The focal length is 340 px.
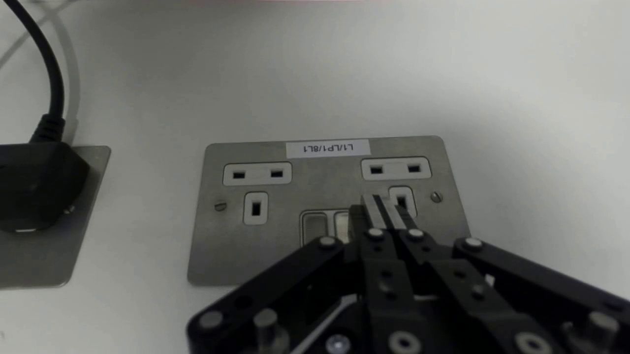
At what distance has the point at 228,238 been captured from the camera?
179mm

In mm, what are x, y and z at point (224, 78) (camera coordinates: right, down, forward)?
(-61, -70, 240)

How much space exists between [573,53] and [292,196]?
0.235m

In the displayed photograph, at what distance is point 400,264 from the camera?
101 mm

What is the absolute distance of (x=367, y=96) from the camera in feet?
0.755

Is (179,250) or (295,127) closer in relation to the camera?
(179,250)

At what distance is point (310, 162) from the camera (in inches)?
7.98

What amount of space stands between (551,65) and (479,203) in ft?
0.443

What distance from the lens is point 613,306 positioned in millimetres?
90

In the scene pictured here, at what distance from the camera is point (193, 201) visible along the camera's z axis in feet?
0.629

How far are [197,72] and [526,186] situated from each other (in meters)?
0.227

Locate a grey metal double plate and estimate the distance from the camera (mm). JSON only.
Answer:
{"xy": [325, 191], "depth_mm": 192}

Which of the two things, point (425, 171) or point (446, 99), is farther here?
point (446, 99)

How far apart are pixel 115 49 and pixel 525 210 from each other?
0.301 metres

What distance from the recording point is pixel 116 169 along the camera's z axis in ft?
0.665

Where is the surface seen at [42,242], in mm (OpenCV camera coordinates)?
(-143, 35, 180)

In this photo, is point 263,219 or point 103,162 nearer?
point 263,219

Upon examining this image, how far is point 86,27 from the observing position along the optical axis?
0.272 meters
